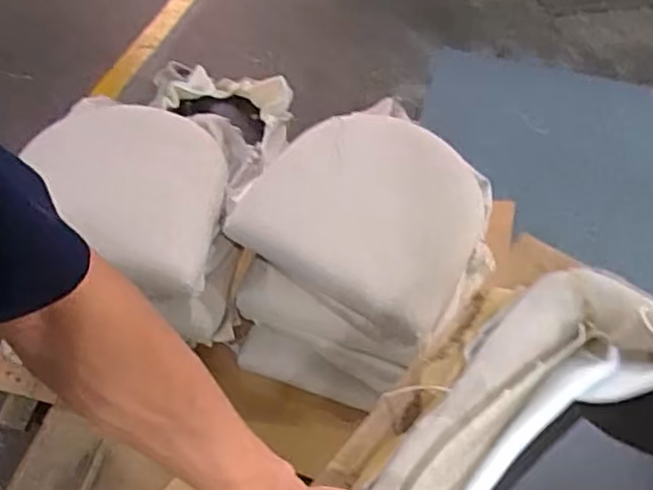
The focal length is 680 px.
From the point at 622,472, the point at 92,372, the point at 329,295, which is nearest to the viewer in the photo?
the point at 92,372

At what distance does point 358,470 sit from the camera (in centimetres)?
58.8

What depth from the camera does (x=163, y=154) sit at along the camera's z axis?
5.058 feet

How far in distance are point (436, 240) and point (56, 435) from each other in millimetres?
861

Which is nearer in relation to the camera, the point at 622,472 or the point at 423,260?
the point at 622,472

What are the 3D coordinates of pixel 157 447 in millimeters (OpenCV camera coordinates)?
(-109, 130, 438)

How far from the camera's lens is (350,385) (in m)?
1.516

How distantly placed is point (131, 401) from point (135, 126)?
4.159ft

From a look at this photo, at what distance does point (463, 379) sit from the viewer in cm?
57.1

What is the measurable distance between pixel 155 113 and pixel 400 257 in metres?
0.680

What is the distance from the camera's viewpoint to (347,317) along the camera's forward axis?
132.1cm

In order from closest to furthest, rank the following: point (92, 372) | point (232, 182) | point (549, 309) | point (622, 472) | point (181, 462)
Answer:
point (92, 372)
point (181, 462)
point (622, 472)
point (549, 309)
point (232, 182)

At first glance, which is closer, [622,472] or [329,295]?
[622,472]

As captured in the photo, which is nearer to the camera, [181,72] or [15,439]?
[15,439]

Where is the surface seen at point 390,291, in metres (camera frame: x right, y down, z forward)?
(0.119, 0.088, 1.275)

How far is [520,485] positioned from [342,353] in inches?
36.23

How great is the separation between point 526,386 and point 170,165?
1151 mm

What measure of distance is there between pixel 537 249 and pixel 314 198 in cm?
71.4

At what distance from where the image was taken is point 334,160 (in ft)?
4.823

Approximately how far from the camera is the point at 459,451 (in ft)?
1.656

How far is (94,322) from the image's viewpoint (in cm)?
39.4

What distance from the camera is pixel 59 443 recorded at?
136.9 cm

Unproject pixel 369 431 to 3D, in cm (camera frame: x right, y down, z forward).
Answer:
(3.9, 16.9, 61.5)
